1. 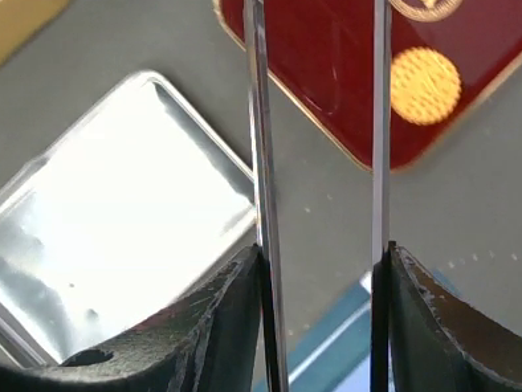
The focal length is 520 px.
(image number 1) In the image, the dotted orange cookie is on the right.
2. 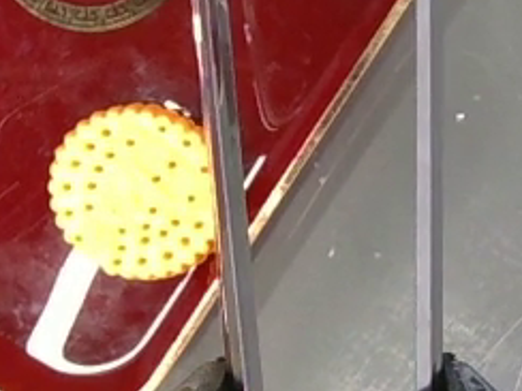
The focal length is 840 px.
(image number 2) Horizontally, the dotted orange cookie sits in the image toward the left.
